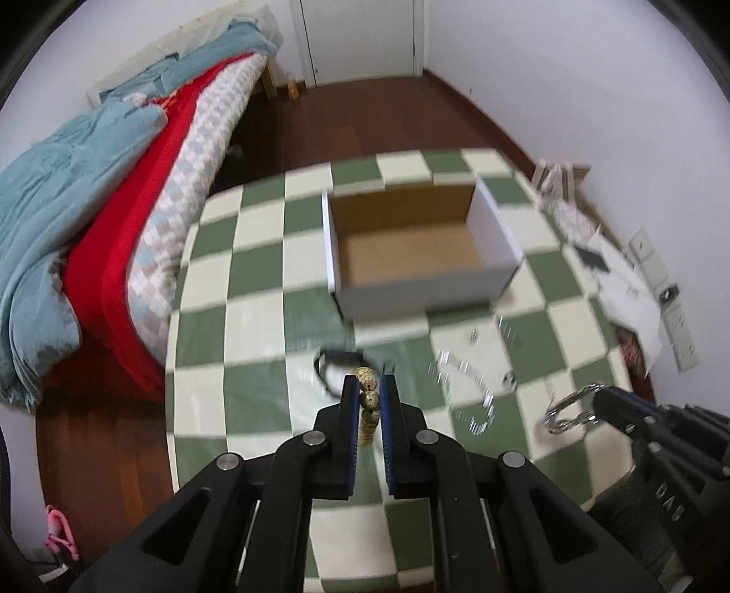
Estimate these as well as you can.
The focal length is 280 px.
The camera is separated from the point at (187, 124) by 54.4cm.
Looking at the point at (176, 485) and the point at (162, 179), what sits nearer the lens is the point at (176, 485).
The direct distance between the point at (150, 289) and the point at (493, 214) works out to 47.2cm.
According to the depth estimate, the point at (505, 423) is 23.8cm from the camera.
